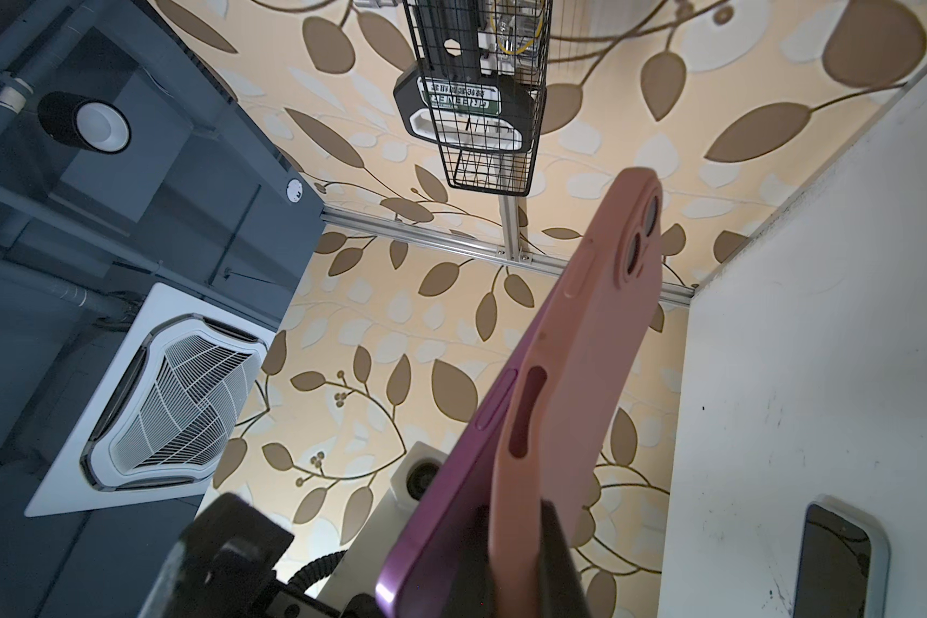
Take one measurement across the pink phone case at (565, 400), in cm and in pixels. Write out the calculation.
Actual size: about 12.5 cm
Edge pixels: (495, 605), (646, 169)
Size in the image = sqrt((646 - 495)^2 + (605 - 169)^2) = 461 px
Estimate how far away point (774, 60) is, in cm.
37.2
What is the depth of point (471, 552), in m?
0.07
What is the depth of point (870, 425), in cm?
29.8
